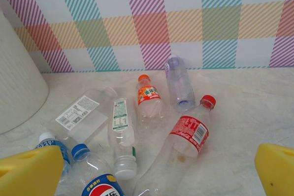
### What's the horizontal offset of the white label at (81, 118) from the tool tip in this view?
The TCP must translate sideways to align with the white label at (81, 118), by 160 millimetres left.

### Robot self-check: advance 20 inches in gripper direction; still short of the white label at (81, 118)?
no

